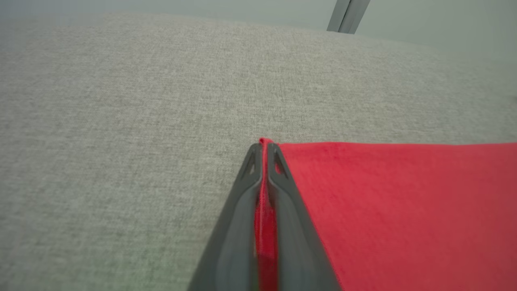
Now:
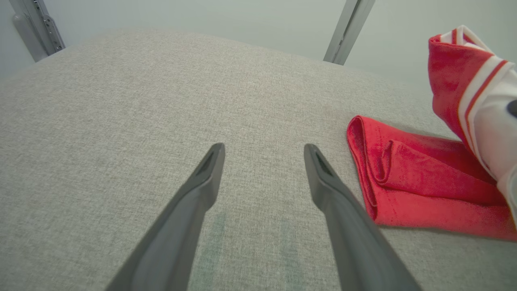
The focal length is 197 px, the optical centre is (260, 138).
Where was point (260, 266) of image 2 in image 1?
out of view
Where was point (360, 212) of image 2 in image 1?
on the gripper
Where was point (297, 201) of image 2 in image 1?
out of view
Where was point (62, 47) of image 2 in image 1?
out of view
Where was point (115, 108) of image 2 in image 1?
out of view
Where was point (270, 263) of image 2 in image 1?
out of view
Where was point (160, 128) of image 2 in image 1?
out of view
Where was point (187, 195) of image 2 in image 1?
on the gripper
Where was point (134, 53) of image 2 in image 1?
out of view
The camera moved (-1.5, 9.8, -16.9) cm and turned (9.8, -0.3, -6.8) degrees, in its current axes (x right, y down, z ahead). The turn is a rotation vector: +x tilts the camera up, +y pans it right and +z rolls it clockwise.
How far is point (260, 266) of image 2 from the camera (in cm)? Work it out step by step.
Same point in image 1: out of view, so can't triangulate
Depth ≈ 12.7 cm
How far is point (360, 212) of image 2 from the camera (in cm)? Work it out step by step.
Same point in image 1: it moves with the camera, so can't triangulate
Depth ≈ 6.8 cm
